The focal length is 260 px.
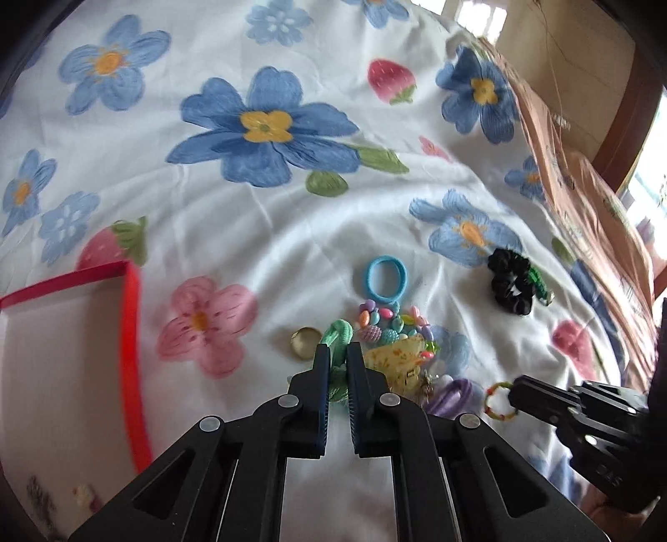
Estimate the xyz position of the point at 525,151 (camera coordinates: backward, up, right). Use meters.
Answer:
(-0.417, 0.307, 0.431)

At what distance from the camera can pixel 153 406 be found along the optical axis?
0.12 meters

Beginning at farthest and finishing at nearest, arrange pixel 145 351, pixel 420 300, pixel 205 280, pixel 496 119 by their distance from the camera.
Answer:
pixel 496 119
pixel 420 300
pixel 205 280
pixel 145 351

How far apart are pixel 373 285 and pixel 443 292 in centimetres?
6.3

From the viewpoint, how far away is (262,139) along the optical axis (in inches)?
11.86

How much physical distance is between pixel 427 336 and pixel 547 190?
0.55m

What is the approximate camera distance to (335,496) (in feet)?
0.36

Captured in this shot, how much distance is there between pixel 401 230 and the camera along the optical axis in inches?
9.70

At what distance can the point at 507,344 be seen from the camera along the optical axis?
7.34 inches

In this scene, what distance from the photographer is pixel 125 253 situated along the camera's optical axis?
17.2 centimetres

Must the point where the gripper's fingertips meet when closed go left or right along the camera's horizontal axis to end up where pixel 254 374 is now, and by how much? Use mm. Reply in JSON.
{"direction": "left", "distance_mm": 52}

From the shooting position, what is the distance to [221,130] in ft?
0.94

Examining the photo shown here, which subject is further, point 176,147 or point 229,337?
point 176,147

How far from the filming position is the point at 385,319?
0.597ft

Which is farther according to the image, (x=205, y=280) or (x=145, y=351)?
(x=205, y=280)

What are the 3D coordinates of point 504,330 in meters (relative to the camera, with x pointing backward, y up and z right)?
(-0.194, -0.040, 0.149)

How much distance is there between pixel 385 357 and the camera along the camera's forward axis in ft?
0.50

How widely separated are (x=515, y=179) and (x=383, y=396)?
1.963 feet

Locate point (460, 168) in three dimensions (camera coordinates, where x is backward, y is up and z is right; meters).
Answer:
(-0.403, 0.215, 0.226)

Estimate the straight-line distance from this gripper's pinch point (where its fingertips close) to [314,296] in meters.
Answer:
0.06

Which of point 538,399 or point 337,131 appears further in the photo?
point 337,131

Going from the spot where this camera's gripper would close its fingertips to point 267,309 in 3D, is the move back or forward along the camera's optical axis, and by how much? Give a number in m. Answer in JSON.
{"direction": "forward", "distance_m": 0.042}

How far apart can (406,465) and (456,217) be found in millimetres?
293

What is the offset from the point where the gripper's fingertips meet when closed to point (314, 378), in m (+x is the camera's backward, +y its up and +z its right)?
(0.036, -0.001, -0.009)

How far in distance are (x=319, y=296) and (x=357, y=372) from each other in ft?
0.30

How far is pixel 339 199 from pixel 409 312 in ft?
0.43

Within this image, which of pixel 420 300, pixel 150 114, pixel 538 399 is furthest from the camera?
pixel 150 114
